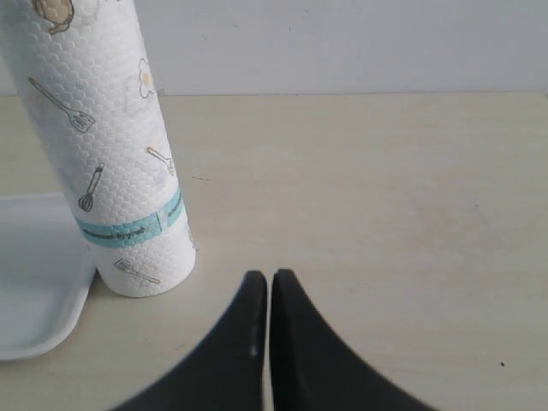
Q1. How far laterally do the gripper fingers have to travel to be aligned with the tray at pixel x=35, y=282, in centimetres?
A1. I need to move sideways to line up with the tray at pixel x=35, y=282, and the move is 19.8 centimetres to the left.

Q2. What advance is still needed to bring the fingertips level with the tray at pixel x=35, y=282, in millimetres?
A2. Looking down the gripper's axis, the fingertips are behind the tray at pixel x=35, y=282 by 211 millimetres.

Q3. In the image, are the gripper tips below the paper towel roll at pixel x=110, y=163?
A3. Yes.

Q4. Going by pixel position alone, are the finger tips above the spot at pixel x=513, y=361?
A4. Yes.

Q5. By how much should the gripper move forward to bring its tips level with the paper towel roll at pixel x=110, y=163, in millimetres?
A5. Along the gripper's pointing direction, the paper towel roll at pixel x=110, y=163 lies ahead of the fingertips by 159 millimetres.

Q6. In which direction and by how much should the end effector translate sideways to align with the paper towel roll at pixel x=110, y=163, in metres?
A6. For the fingers to line up with the paper towel roll at pixel x=110, y=163, the hand should shift 0.101 metres to the left.

